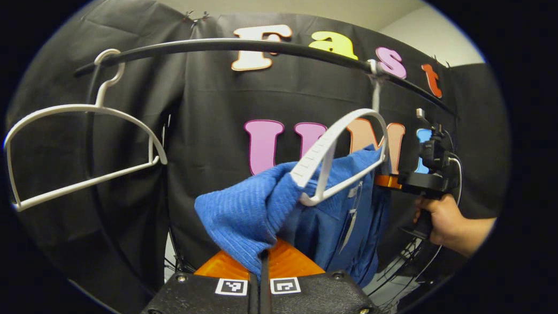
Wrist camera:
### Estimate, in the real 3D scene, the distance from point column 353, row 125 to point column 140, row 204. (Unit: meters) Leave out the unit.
0.875

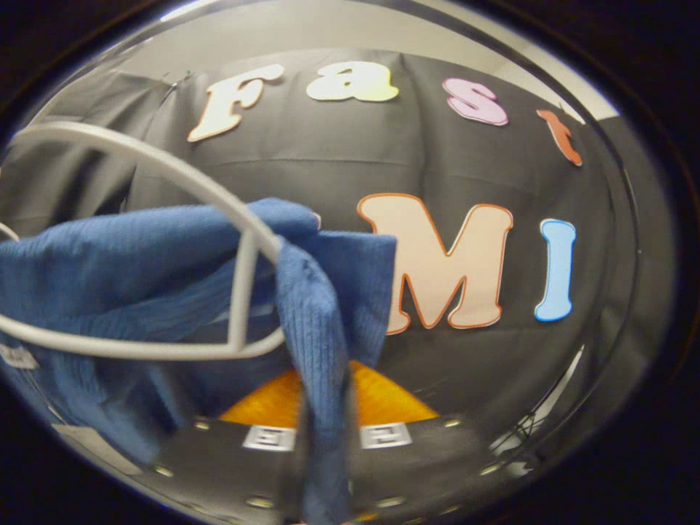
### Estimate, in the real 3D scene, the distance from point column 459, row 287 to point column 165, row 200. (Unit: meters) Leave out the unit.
0.744

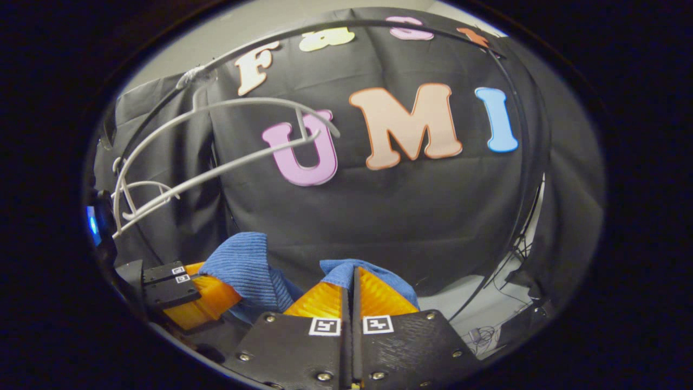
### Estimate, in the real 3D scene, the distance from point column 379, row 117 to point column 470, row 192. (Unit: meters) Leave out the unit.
0.449

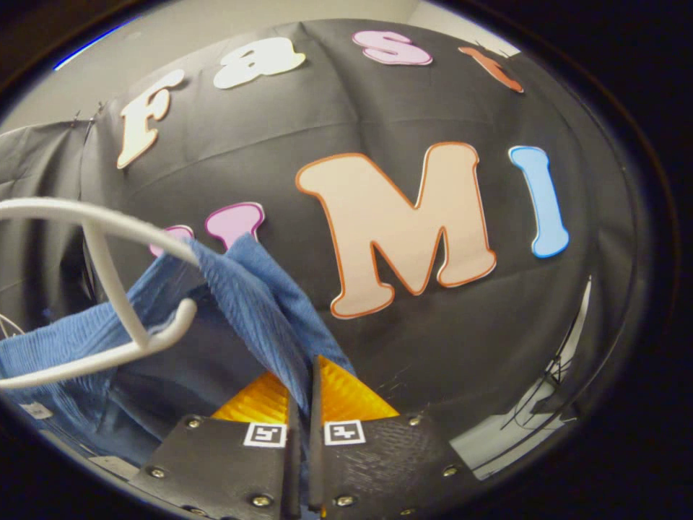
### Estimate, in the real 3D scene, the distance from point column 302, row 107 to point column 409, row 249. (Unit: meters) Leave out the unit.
0.366

